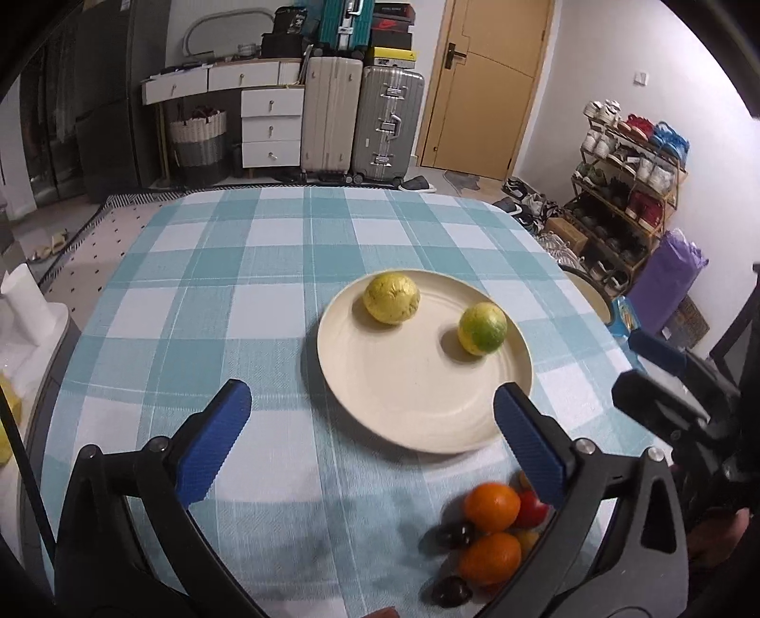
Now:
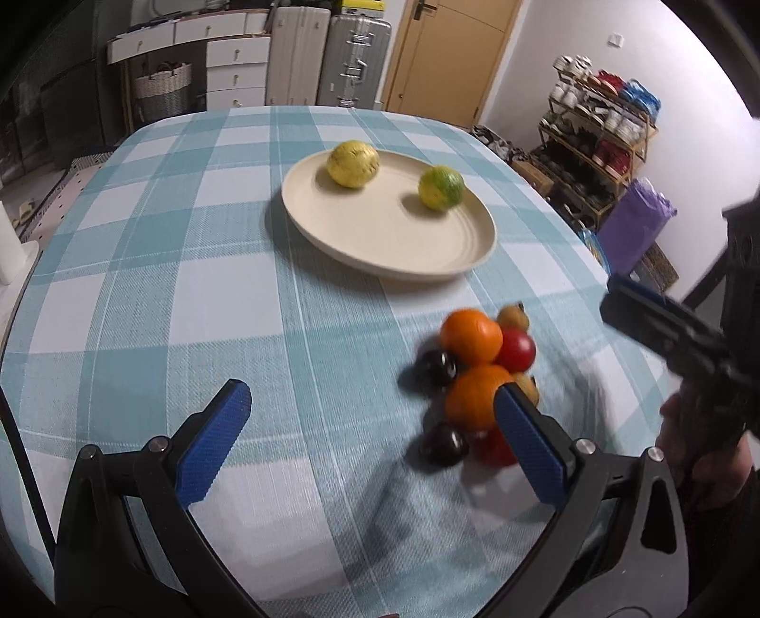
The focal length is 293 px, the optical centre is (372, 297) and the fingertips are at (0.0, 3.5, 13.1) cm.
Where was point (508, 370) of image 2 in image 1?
[522, 529]
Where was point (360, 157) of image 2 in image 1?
[399, 297]
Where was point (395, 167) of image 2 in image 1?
[436, 290]
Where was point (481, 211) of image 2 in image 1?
[521, 350]
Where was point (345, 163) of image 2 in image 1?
[383, 304]
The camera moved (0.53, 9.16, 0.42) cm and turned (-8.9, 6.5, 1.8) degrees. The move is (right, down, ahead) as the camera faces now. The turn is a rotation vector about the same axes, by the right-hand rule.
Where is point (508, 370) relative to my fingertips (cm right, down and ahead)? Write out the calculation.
In image 1: (522, 529)
Lens distortion: too large to triangulate
Depth by eye: about 17.5 cm
Right of the camera: about 9.0 cm
Down from the camera: about 4.8 cm
Offset = (right, down, depth) - fingertips = (9.0, 4.8, 17.5) - (0.0, 3.5, 13.1) = (9.0, 1.3, 4.4) cm
Would closing now pinch that exact spot? no
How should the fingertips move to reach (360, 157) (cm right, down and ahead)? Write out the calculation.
In image 1: (399, 297)
Lens distortion: too large to triangulate
Depth by eye: about 25.2 cm
Right of the camera: about -1.1 cm
Down from the camera: about -13.1 cm
Offset = (right, down, depth) - fingertips = (-1.1, -13.1, 25.2) - (0.0, 3.5, 13.1) = (-1.1, -16.6, 12.1) cm
Would closing now pinch that exact spot? no
